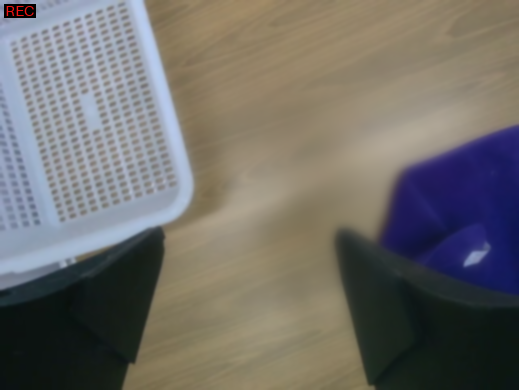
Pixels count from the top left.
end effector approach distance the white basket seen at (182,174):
5.0 inches
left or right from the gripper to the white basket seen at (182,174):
left
